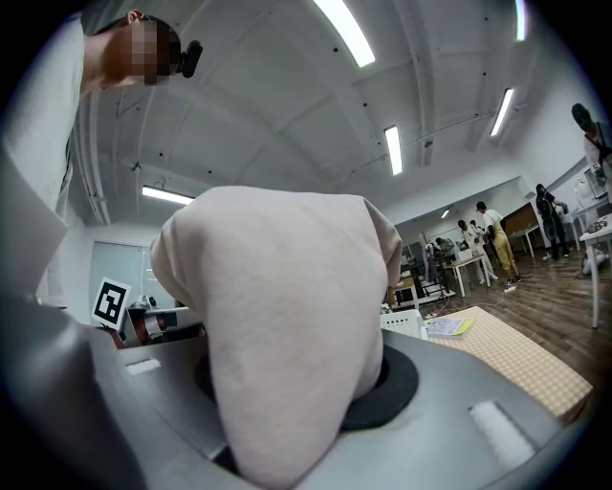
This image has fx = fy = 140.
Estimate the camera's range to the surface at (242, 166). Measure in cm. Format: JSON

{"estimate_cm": 256.5}

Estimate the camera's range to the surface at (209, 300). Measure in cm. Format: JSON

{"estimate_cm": 6.4}

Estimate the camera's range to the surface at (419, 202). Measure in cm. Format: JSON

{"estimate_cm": 287.4}

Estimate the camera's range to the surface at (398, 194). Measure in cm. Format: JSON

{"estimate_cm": 318.0}

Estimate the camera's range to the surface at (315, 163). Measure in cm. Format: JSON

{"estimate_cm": 292.9}

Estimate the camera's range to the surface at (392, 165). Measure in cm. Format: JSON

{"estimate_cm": 205.0}

